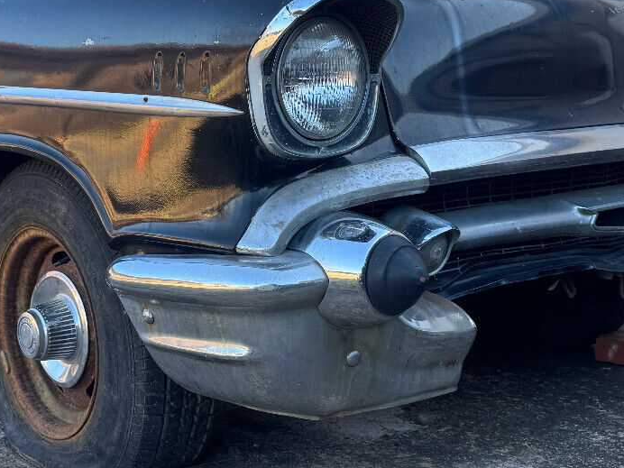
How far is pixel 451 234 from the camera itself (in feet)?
5.86

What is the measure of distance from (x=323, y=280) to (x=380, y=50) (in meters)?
0.44

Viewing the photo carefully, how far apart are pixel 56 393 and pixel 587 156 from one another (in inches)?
48.2

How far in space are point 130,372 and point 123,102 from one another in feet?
1.66

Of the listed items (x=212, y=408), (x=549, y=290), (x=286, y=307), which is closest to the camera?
(x=286, y=307)

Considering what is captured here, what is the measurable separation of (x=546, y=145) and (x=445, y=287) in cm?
35

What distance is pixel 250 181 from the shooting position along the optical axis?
1676mm

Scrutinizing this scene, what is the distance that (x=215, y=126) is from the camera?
5.45 ft

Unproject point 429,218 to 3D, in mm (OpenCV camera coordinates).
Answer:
(204, -28, 1781)

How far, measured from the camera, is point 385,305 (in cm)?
163

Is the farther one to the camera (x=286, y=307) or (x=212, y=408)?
(x=212, y=408)

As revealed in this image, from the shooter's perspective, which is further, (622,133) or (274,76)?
(622,133)

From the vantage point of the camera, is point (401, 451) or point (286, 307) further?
point (401, 451)

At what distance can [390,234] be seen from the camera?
1.66 m

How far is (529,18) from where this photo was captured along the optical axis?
210 centimetres

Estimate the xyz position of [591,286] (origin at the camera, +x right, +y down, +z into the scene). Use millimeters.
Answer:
(803, 147, 2986)

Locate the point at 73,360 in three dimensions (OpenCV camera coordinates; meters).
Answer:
(-0.48, 0.25, 2.04)

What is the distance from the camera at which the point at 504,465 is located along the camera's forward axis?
2258 mm

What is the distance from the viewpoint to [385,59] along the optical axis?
1.84 m

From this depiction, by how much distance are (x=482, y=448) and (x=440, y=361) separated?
62cm

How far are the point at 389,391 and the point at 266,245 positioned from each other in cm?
35

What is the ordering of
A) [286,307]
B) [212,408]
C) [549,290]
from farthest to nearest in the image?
[549,290], [212,408], [286,307]

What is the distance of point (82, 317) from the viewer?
6.58 feet
